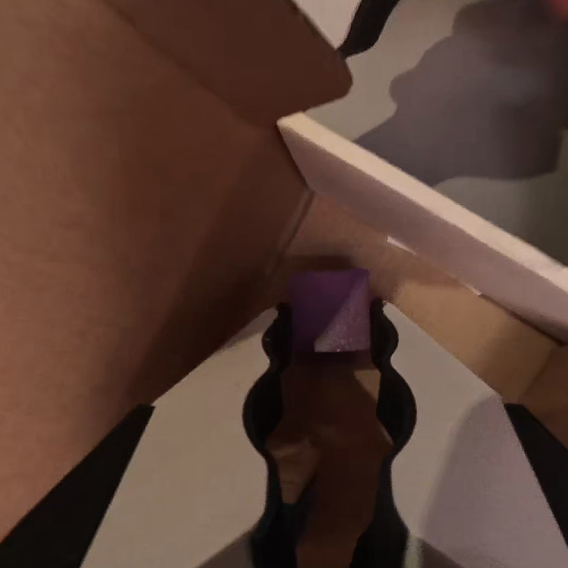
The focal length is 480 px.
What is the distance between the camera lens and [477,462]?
2.96 inches

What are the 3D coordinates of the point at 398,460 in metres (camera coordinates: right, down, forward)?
(0.020, 0.031, 0.076)

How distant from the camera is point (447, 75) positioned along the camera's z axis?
16.7 centimetres

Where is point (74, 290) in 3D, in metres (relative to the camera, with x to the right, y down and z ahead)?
(-0.045, 0.003, 0.112)

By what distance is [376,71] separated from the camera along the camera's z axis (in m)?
0.174

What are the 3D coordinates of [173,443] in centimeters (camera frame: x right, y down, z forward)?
(-2.0, 3.0, 8.6)

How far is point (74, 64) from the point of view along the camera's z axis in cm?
9.9

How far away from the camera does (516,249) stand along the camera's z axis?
0.346ft

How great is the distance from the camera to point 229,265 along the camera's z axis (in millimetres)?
147

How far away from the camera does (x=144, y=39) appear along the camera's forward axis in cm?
10.4

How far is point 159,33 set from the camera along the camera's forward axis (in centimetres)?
9.9

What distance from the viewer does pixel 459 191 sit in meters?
0.163
